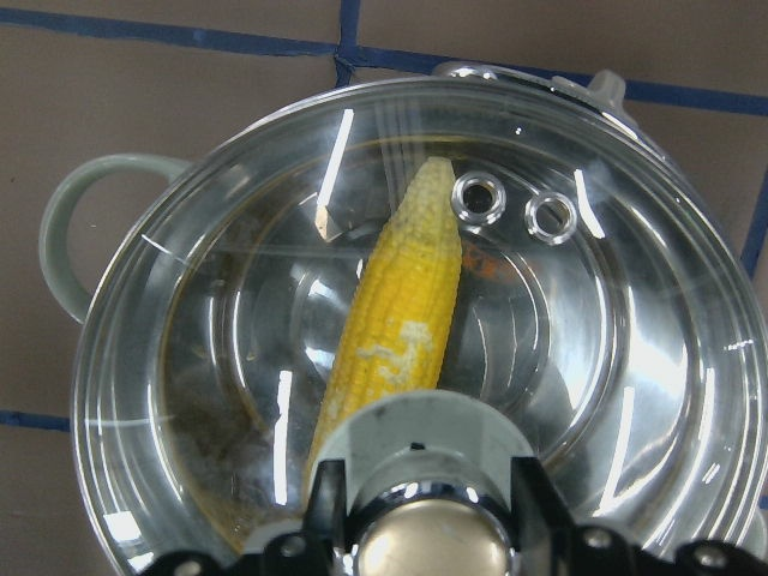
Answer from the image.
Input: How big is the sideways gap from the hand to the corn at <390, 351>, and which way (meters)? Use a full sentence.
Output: To be in line with the corn at <390, 351>, the fingertips should slide 0.011 m left.
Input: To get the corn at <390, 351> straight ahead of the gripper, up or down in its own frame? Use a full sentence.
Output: To aim directly at the corn at <390, 351>, the end effector must shift, in its own frame, up.
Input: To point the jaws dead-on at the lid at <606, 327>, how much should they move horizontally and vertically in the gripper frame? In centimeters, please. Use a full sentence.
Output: The in-plane displacement from the gripper axis to the lid at <606, 327> amounts to 8.9 cm right and 3.2 cm up.
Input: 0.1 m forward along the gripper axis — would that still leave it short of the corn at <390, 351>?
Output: No.
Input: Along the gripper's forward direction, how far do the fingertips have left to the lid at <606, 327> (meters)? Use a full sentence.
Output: The approach depth from the fingertips to the lid at <606, 327> is about 0.099 m.
